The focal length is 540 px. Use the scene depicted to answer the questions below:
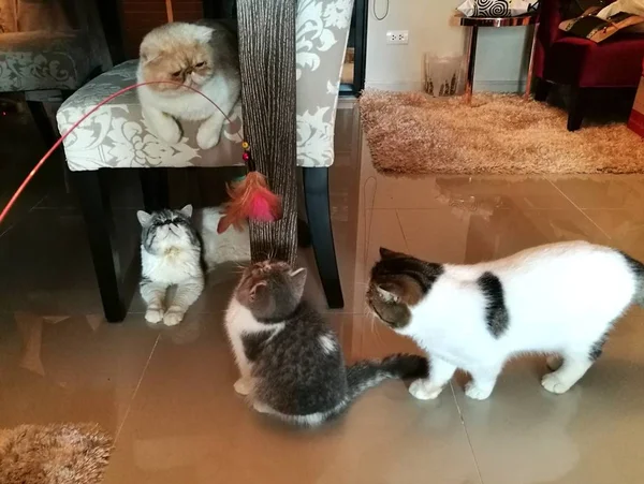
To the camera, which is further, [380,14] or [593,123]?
[380,14]

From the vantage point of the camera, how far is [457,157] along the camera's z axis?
2588 millimetres

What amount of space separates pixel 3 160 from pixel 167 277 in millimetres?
1632

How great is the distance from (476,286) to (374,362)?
1.13 feet

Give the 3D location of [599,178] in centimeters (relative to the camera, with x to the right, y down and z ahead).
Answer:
(125, -29, 242)

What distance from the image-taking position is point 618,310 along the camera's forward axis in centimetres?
112

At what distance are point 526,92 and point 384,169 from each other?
1.64 m

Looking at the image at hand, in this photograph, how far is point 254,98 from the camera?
112 centimetres

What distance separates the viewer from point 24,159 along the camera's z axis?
265 cm

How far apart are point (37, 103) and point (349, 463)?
2.23 meters

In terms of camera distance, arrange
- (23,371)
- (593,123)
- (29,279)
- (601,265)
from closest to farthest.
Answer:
(601,265)
(23,371)
(29,279)
(593,123)

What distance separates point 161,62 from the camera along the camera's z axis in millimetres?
1172

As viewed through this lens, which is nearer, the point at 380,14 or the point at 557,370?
the point at 557,370

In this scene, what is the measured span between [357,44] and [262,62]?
281 cm

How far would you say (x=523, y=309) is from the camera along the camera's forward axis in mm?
1096

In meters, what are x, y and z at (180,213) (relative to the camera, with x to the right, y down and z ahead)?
(-0.43, -0.09, 1.63)

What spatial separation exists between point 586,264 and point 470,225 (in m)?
0.92

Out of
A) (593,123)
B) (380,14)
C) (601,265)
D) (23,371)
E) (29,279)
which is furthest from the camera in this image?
(380,14)

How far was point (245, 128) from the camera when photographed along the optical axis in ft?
3.77

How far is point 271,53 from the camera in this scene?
108 centimetres

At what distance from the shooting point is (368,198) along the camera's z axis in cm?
224

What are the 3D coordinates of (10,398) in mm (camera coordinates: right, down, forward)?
(-714, 359, 1231)

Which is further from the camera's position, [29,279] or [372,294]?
[29,279]
